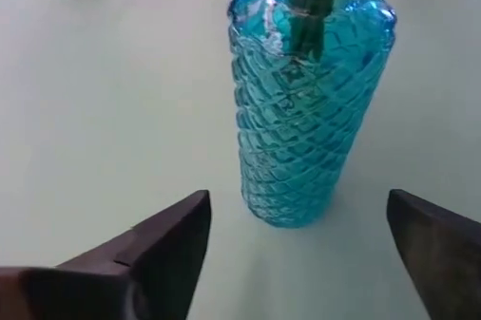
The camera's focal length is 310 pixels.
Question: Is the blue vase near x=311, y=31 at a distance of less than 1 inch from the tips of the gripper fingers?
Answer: No

